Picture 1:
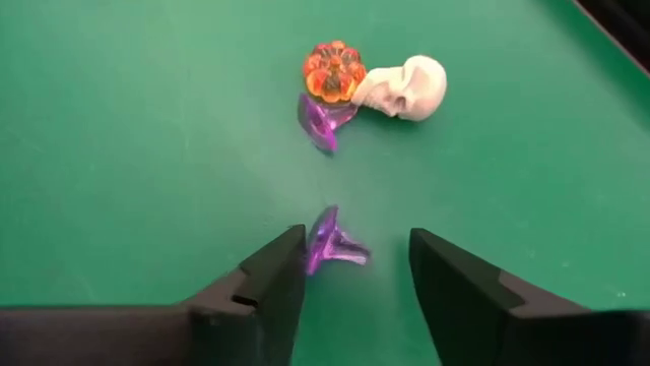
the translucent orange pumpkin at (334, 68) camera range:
126 millimeters
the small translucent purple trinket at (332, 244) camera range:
114 millimeters
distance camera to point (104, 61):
131 millimeters
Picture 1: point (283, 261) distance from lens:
79 millimeters
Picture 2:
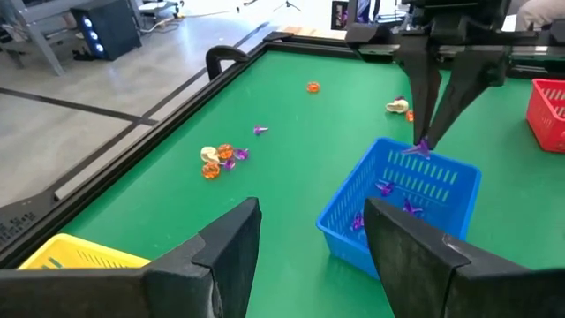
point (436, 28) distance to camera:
233 millimeters
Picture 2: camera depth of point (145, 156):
423 millimeters
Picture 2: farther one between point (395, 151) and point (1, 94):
point (1, 94)
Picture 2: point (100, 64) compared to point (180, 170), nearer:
point (180, 170)
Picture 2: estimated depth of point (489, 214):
316 millimeters
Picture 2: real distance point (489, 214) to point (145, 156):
454 millimeters
